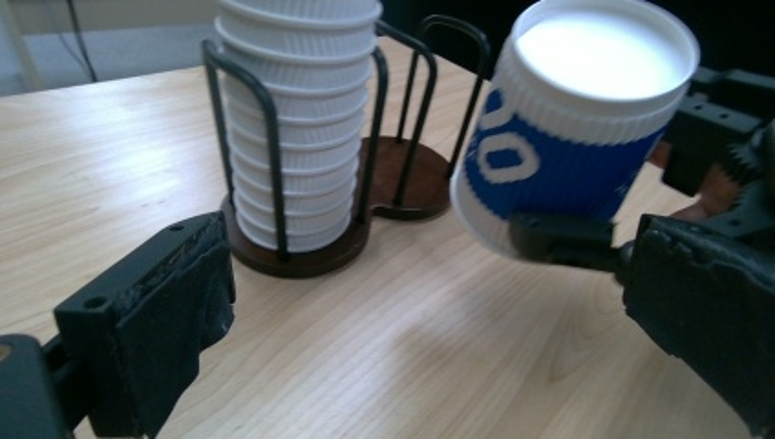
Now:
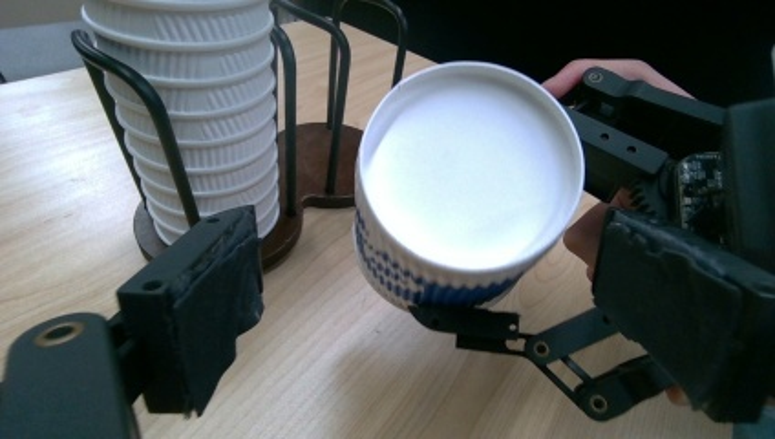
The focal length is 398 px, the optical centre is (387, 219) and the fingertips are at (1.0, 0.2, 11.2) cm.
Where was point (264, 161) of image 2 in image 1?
[347, 169]
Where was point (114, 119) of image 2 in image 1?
[220, 119]
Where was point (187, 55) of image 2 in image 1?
[303, 67]
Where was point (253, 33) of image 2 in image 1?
[360, 52]
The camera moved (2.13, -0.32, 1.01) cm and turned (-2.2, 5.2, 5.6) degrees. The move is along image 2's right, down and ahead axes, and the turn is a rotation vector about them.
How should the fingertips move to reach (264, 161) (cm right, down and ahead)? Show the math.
In image 1: (347, 169)
Lens distortion: small
Without the rotation = (347, 169) rotated by (2.2, -5.2, -5.6) degrees = (304, 159)
Shift in x = 304 - 264 = 40 px
Pixels from centre = 304 - 387 = -83 px
Depth = (focal length * move right - pixels from centre * move ahead) / shift = (398 * 2.13 - (-83) * 1.01) / 40 = (847.74 - (-83.83)) / 40 = 931.57 / 40 = 23.3 cm
Right of the camera = (x - centre x) * depth / focal length = (264 - 387) * 23.3 / 398 = -7.2 cm
Down from the camera = (y - centre y) * depth / focal length = (161 - 219) * 23.3 / 398 = -3.4 cm
From the fingertips = (right, down, depth) - fingertips = (-7.2, -3.4, 23.3) - (1.0, 0.2, 11.2) = (-8.2, -3.6, 12.1) cm
Between the fingers? no
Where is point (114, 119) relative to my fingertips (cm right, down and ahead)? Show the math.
In image 1: (220, 119)
Lens distortion: small
Without the rotation = (220, 119) rotated by (2.2, -5.2, -5.6) degrees = (163, 117)
Shift in x = 163 - 114 = 49 px
Pixels from centre = 163 - 387 = -224 px
Depth = (focal length * move right - pixels from centre * move ahead) / shift = (398 * 2.13 - (-224) * 1.01) / 49 = (847.74 - (-226.24)) / 49 = 1073.98 / 49 = 21.9 cm
Right of the camera = (x - centre x) * depth / focal length = (114 - 387) * 21.9 / 398 = -15.0 cm
Down from the camera = (y - centre y) * depth / focal length = (119 - 219) * 21.9 / 398 = -5.5 cm
From the fingertips = (right, down, depth) - fingertips = (-15.0, -5.5, 21.9) - (1.0, 0.2, 11.2) = (-16.0, -5.7, 10.7) cm
Between the fingers? no
